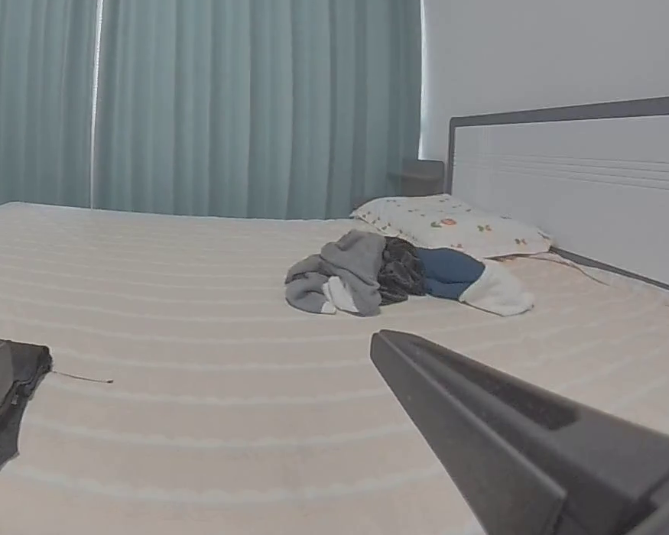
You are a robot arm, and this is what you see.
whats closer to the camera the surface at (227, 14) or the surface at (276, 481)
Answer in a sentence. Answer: The surface at (276, 481) is closest.
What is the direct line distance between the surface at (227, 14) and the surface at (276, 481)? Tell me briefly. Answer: Roughly 189.4 cm.
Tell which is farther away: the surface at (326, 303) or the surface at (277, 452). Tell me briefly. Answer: The surface at (326, 303), by depth.
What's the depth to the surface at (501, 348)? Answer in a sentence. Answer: It's 70.1 cm away.
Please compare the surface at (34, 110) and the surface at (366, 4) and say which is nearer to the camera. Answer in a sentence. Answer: The nearer one is the surface at (34, 110).
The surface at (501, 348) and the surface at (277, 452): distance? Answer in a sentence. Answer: It comes to 43.3 cm.
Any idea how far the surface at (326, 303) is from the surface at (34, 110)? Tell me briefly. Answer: roughly 173.0 cm
